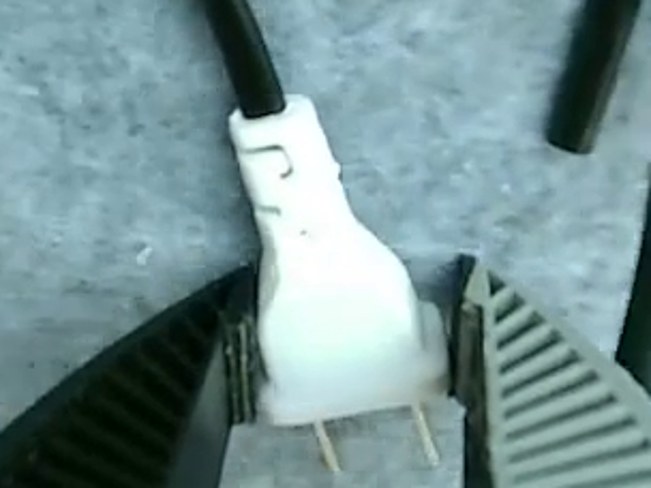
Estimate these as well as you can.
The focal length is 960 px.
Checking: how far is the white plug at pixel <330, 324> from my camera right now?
~11.6 cm
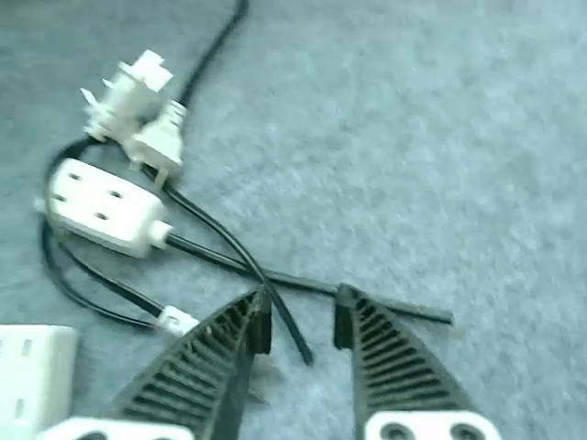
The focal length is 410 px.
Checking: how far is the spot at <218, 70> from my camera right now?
~23.5 cm
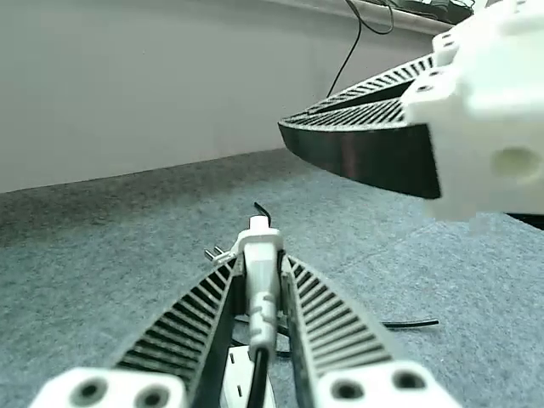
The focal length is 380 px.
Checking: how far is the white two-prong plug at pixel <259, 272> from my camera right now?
~12.5 cm
